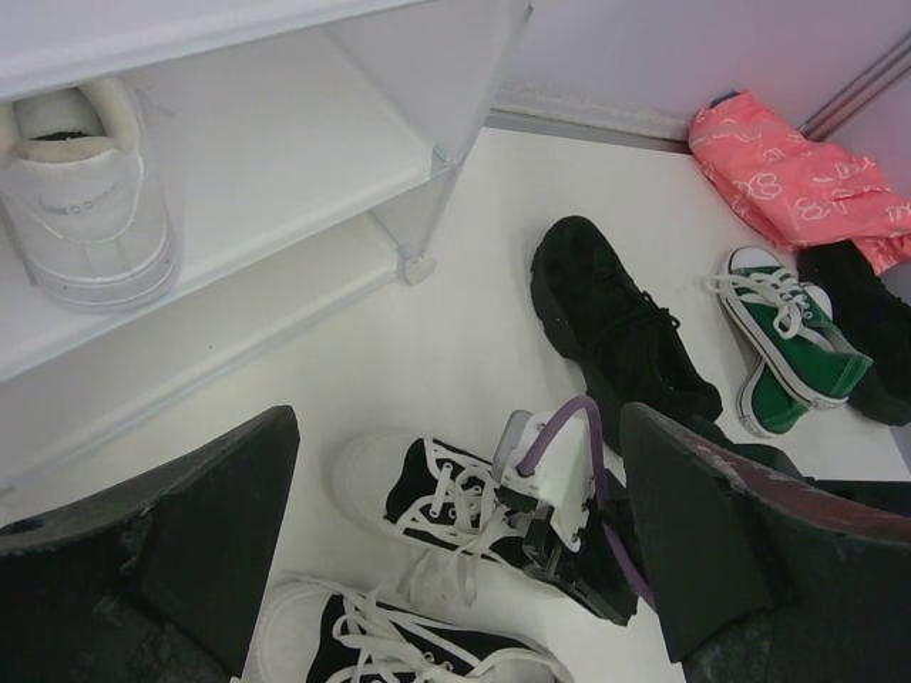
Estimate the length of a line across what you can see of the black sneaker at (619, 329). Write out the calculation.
Real span ≈ 10.4 cm
Edges: (569, 358), (659, 307)
Span in the image = √((659 − 569)² + (358 − 307)²) = 103 px
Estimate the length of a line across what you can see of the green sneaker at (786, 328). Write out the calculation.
Real span ≈ 8.8 cm
Edges: (760, 353), (815, 303)
Span in the image = √((815 − 760)² + (353 − 303)²) = 74 px
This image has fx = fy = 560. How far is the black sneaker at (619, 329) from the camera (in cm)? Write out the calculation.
Distance = focal length × real span / span in the image = 560 × 10.4 / 103 = 56.5 cm
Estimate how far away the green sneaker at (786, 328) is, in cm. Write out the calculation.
Distance = focal length × real span / span in the image = 560 × 8.8 / 74 = 66.6 cm
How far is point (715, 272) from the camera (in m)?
0.745
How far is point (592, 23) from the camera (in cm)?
65.4
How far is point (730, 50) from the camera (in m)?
0.725
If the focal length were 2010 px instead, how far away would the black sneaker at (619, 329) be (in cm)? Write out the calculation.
Distance = focal length × real span / span in the image = 2010 × 10.4 / 103 = 203.0 cm
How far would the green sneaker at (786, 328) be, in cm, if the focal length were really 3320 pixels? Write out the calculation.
Distance = focal length × real span / span in the image = 3320 × 8.8 / 74 = 394.8 cm
